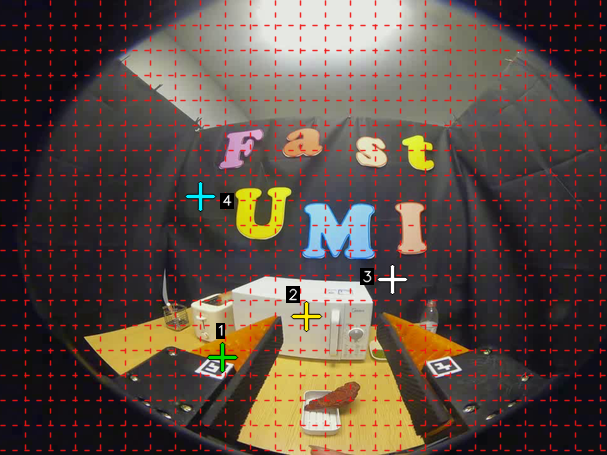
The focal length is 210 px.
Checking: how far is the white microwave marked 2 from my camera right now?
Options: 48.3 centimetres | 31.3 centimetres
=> 48.3 centimetres
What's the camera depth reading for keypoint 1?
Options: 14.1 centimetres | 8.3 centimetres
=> 8.3 centimetres
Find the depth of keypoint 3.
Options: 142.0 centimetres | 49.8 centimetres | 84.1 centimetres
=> 84.1 centimetres
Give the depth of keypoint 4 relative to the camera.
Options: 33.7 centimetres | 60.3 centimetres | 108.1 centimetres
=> 108.1 centimetres
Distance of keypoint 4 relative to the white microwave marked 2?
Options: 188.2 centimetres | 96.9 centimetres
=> 96.9 centimetres
